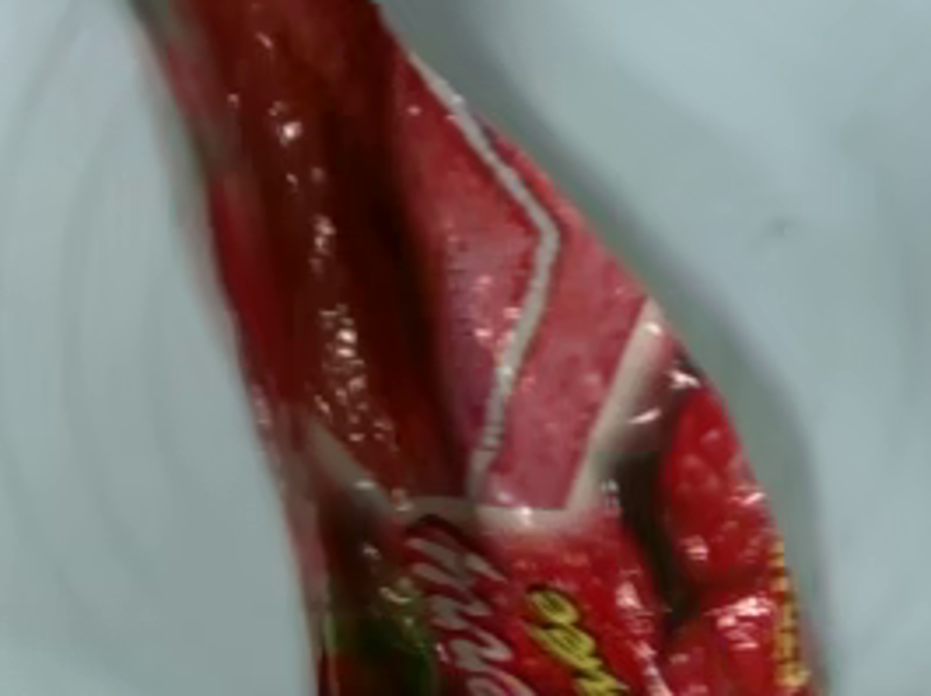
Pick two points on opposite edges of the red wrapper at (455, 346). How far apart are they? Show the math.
Real span ≈ 3.2 cm
Opposite edges: (260, 415), (640, 283)
Apparent span = √((640 - 260)² + (415 - 283)²) = 402 px
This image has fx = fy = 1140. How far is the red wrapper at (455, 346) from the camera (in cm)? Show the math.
Distance = focal length · real span / apparent span = 1140 · 3.2 / 402 = 9.1 cm
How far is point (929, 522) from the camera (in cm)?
9.4
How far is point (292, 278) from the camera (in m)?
0.087
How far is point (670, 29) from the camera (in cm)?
8.5
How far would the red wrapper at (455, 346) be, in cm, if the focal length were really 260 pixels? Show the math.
Distance = focal length · real span / apparent span = 260 · 3.2 / 402 = 2.1 cm
